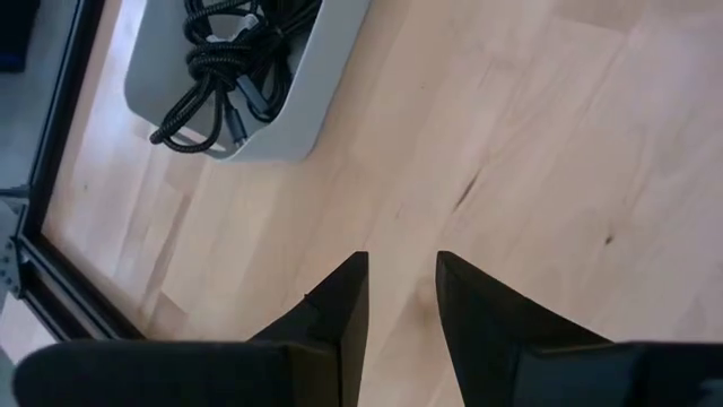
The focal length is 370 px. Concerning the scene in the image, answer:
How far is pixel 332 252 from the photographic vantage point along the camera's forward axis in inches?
11.66

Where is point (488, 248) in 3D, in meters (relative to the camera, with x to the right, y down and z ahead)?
(0.083, 0.028, 0.246)

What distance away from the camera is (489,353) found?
0.225ft

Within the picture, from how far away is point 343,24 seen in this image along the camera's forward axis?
0.260 meters

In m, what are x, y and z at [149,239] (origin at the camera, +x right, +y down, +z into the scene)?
(-0.232, 0.035, 0.391)

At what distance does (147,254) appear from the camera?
392mm

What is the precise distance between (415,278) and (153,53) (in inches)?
10.65

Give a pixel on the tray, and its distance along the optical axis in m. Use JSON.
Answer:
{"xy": [306, 126], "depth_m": 0.274}

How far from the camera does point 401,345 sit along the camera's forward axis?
0.887 feet

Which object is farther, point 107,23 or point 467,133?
point 107,23

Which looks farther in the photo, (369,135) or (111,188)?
(111,188)

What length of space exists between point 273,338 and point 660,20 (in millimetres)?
270

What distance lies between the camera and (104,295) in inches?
16.67

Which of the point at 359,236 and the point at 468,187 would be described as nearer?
the point at 468,187

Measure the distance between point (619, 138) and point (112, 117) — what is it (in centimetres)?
49.5

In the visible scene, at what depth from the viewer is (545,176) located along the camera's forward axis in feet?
0.761

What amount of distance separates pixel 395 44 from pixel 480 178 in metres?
0.120

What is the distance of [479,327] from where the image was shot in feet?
0.239
